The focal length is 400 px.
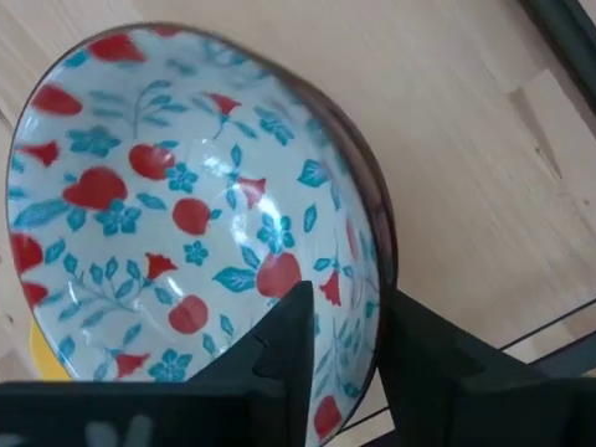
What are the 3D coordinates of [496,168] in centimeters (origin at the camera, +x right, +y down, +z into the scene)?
(8.1, -2.3, 16.3)

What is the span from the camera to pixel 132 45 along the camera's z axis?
3.94 inches

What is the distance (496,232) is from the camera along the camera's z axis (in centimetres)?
16.7

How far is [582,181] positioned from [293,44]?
0.25 meters

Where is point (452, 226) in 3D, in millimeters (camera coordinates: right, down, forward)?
(65, 1, 169)

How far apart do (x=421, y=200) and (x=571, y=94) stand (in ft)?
0.66

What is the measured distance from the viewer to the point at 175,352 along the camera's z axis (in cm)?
14.5

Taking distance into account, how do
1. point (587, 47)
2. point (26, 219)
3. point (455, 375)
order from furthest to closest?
1. point (587, 47)
2. point (26, 219)
3. point (455, 375)

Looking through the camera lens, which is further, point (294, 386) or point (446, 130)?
point (446, 130)

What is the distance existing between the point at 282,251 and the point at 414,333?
0.07 metres

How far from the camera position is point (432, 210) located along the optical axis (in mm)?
170

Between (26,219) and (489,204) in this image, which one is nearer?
(26,219)

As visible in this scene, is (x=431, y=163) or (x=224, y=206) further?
(x=431, y=163)

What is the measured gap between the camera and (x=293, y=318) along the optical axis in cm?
8.1

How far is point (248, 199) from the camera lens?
0.14 m

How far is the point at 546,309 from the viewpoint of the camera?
0.17 m

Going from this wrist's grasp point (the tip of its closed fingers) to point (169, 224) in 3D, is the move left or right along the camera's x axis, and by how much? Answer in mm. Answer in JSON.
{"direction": "left", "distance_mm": 59}

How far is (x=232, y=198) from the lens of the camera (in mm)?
142

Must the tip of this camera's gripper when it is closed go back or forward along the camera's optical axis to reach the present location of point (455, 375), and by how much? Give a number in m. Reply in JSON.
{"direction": "back", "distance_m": 0.049}

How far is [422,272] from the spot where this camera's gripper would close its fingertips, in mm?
78

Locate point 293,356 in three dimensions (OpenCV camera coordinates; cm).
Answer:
(-0.1, 2.2, 6.6)

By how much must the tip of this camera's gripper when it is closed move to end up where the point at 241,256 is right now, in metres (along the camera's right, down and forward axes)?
(-0.032, -0.008, 0.036)

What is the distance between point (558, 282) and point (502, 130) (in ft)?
0.22

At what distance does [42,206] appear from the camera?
5.22 inches

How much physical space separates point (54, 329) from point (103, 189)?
0.05m

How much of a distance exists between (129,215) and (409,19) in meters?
0.13

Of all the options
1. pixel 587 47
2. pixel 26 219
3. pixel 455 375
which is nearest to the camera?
pixel 455 375
